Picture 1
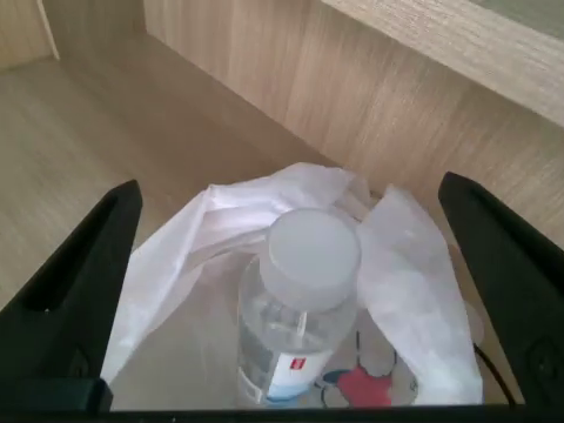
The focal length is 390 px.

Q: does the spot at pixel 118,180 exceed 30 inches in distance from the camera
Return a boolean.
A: false
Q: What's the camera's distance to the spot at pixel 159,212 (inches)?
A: 13.9 inches
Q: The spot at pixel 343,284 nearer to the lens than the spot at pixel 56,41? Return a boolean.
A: true
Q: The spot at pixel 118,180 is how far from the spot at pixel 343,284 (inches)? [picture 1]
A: 10.7 inches
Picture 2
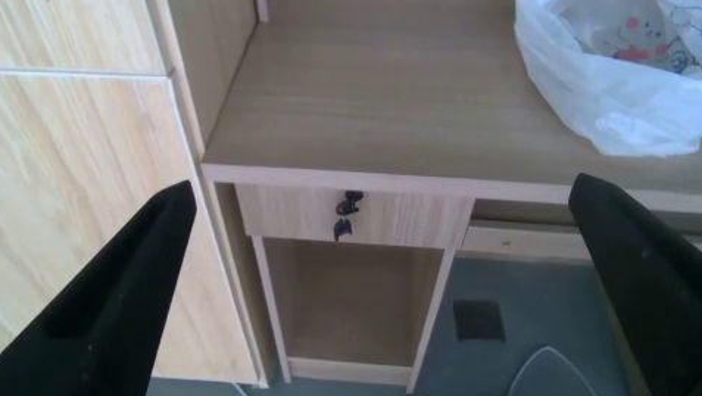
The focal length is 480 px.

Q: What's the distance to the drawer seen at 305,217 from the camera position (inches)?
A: 22.8 inches
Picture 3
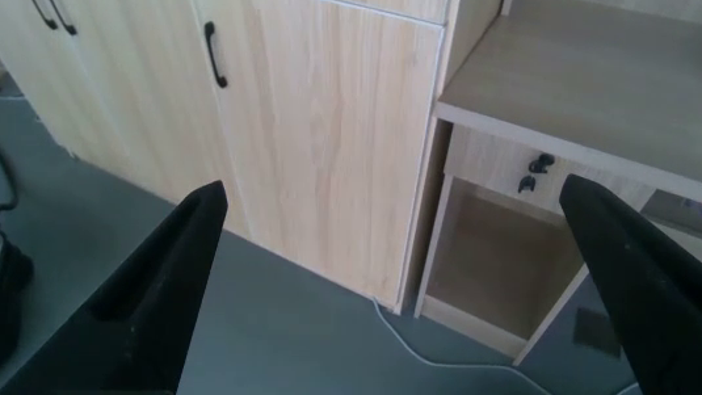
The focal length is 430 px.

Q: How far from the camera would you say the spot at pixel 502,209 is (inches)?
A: 45.1 inches
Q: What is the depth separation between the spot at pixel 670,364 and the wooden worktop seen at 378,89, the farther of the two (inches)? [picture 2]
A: 20.5 inches
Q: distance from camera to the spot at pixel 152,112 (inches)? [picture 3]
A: 38.1 inches
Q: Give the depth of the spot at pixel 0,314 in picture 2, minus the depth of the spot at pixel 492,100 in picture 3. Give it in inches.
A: 6.5 inches
